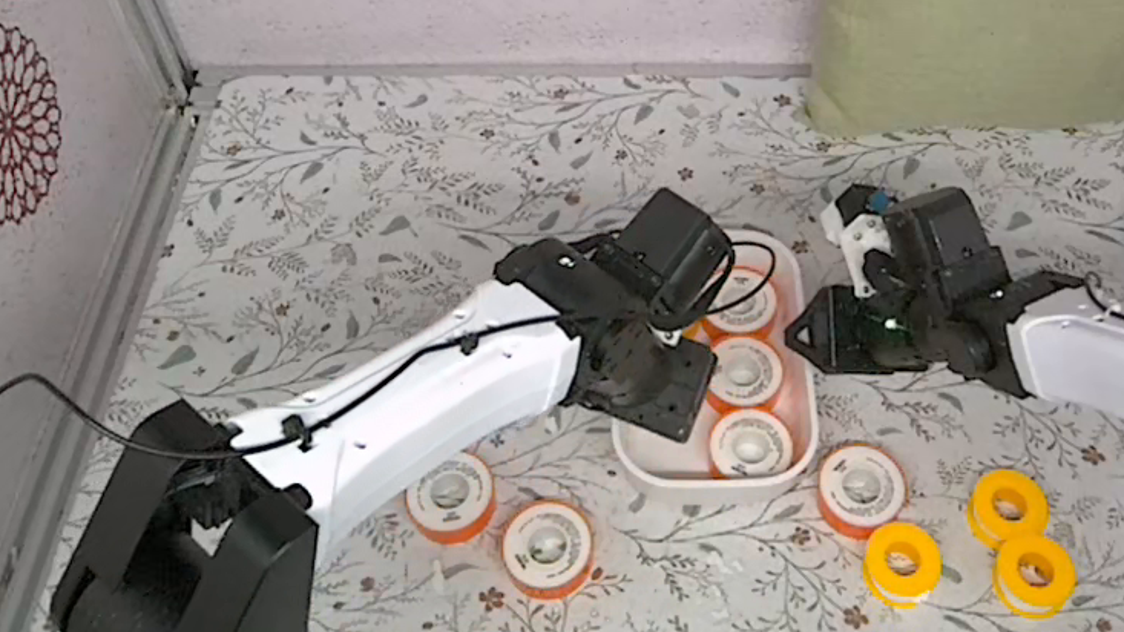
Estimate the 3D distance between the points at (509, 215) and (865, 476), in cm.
42.1
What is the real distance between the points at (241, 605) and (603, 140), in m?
0.780
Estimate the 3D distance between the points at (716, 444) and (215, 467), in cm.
52.1
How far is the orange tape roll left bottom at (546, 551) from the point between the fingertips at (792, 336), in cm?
26.5
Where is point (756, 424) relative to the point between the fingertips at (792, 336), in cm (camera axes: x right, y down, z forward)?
-3.1, 7.0, -1.8
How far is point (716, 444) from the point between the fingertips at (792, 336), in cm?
11.0
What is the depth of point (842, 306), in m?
0.869
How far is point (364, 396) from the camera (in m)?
0.517
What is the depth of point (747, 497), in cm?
92.8
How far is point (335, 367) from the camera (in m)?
1.015
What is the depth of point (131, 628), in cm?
46.9
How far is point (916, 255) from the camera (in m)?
0.795
